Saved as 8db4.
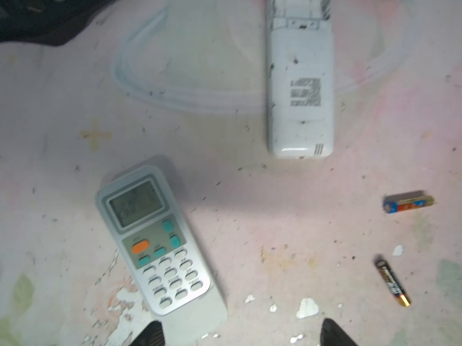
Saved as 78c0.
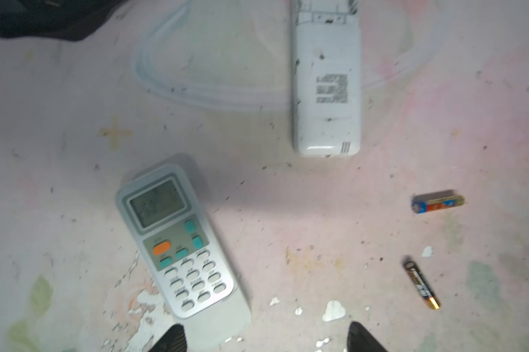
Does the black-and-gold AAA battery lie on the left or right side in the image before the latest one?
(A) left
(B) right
(B)

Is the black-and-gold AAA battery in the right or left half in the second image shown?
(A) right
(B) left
(A)

